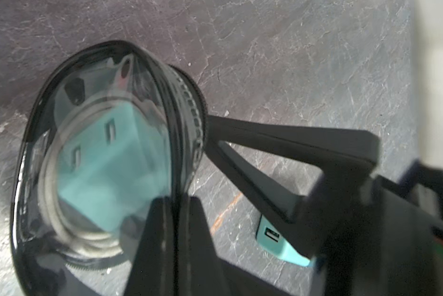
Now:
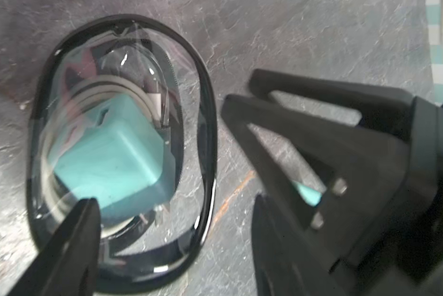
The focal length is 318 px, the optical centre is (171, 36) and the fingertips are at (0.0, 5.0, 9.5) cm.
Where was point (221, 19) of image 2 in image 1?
[216, 28]
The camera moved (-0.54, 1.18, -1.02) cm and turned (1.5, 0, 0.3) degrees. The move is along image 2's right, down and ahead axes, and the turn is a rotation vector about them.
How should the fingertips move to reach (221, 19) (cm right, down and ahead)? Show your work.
In image 1: (216, 28)
Lens distortion: small
Without the rotation = (216, 28) rotated by (-1.5, 0, -0.3) degrees = (216, 36)
Disparity in y = 36 - 19 = 17 px
Pixels from centre = 36 - 36 = 0 px
Depth = (focal length * move down - pixels from centre * move ahead) / disparity = (318 * 1.18 - 0 * (-1.02)) / 17 = (375.24 - 0) / 17 = 375.24 / 17 = 22.1 cm
Right of the camera = (x - centre x) * depth / focal length = (221 - 171) * 22.1 / 318 = 3.5 cm
Down from the camera = (y - centre y) * depth / focal length = (19 - 36) * 22.1 / 318 = -1.2 cm
Offset = (right, down, depth) - fingertips = (3.5, -1.2, 22.1) - (0.0, 5.0, 9.5) = (3.5, -6.2, 12.6) cm
Would the fingertips close on that exact spot? no
